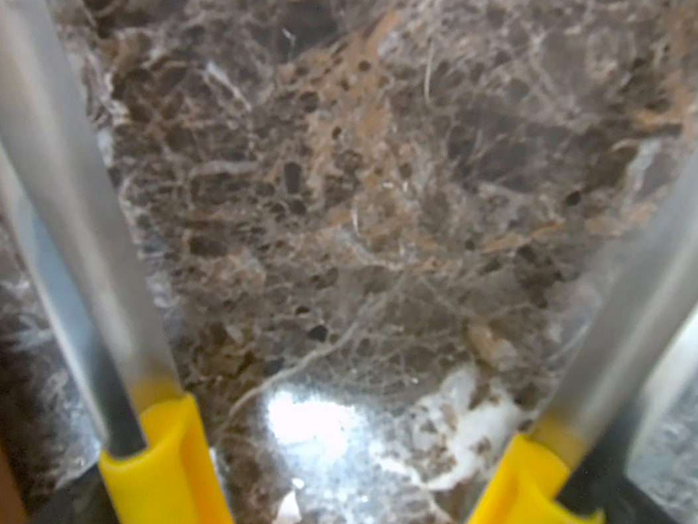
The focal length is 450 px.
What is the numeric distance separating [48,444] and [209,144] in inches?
3.09

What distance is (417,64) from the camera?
8.0 cm

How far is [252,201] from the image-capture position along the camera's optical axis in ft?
0.29

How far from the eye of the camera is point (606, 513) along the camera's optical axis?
0.08 meters

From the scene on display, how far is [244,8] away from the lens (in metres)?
0.08

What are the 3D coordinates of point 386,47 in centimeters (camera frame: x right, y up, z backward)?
(0.7, 3.7, -7.9)

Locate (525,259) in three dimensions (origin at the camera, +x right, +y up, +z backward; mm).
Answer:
(35, 1, -90)

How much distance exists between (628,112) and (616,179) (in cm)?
1.2

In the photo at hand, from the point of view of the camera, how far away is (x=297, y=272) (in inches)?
3.67

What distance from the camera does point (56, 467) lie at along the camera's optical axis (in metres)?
0.11

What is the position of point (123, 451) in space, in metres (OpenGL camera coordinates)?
(-0.038, -0.029, -0.079)

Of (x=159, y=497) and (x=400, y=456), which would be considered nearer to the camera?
(x=159, y=497)

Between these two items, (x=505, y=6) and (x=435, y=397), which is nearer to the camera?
(x=505, y=6)

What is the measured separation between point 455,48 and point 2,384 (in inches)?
4.72

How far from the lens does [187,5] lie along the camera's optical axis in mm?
79

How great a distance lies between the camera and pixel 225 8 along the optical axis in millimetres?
78

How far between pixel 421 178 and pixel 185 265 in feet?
0.17

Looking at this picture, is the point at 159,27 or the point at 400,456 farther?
the point at 400,456

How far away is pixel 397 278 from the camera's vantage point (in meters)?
0.09

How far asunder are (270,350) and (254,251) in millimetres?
21
